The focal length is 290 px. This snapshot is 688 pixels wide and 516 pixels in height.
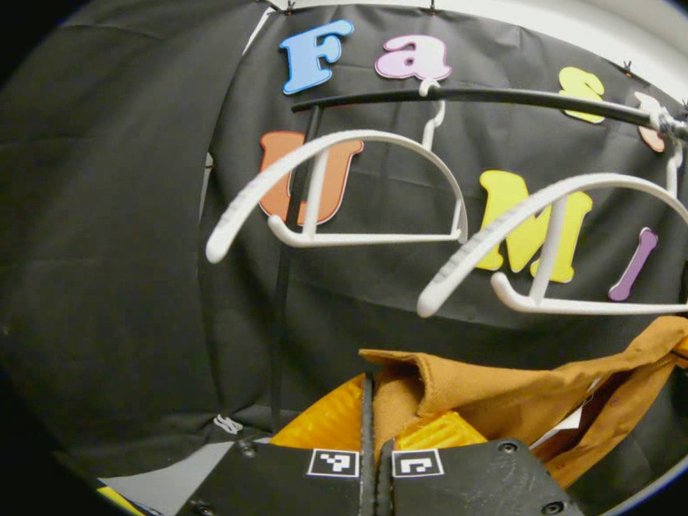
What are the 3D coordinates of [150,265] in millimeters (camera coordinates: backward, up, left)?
(-662, -29, 543)

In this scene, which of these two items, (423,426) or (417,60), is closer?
(423,426)

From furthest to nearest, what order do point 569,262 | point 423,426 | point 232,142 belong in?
point 232,142, point 569,262, point 423,426

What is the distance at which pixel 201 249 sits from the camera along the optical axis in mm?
847

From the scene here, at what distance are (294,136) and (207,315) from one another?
0.682 meters

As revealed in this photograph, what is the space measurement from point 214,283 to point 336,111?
2.220 ft

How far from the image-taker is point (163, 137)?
0.587 meters

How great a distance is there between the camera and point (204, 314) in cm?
86.3

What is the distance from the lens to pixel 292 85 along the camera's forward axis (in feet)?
2.246

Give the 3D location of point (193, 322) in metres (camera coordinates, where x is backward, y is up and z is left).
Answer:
(-0.802, -0.232, 0.488)

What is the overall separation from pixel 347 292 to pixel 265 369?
464mm

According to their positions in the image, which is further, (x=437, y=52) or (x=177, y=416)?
(x=177, y=416)

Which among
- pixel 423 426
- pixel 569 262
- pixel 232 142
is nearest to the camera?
pixel 423 426

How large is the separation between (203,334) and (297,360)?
33.1 cm

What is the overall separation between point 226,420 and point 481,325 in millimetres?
1017

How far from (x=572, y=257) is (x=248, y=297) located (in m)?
0.916

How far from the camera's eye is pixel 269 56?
0.666 meters

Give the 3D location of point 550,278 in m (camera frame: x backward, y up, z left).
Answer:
(-0.584, -0.063, -0.514)

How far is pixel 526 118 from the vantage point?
54.0 cm

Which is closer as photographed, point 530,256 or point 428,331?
point 530,256

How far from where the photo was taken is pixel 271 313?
0.828 metres

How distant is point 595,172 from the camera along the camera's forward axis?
50.1cm

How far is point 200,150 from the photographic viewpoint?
2.286ft
